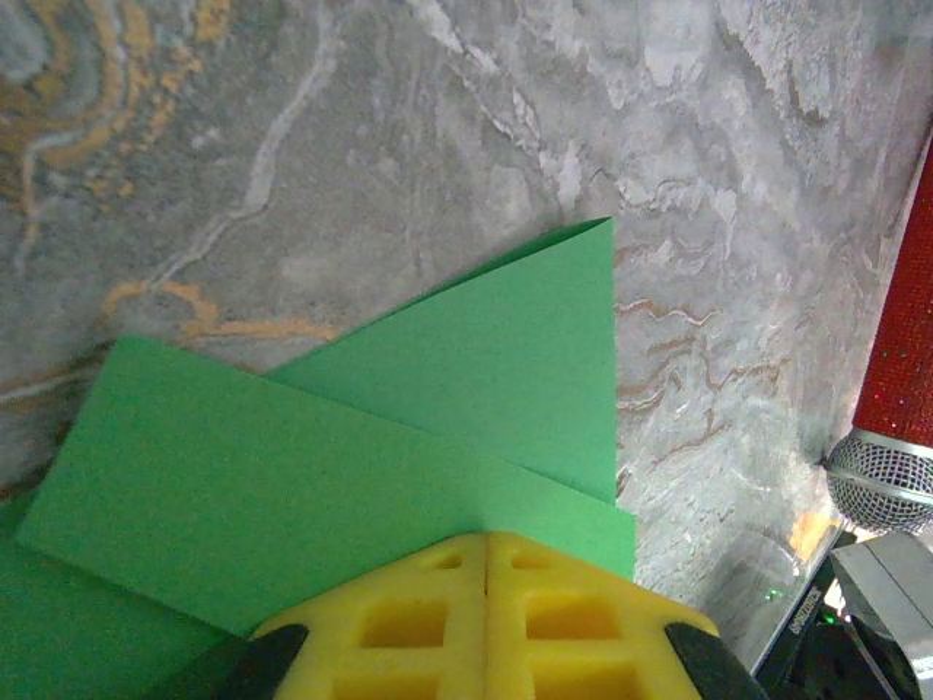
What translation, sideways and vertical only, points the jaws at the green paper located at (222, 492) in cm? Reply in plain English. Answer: Needs 2.6 centimeters left and 3.5 centimeters up to point at the green paper located at (222, 492).
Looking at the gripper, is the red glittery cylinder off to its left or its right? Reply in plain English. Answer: Right for the red glittery cylinder.
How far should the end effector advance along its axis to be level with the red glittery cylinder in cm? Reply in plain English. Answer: About 15.9 centimeters along the axis.
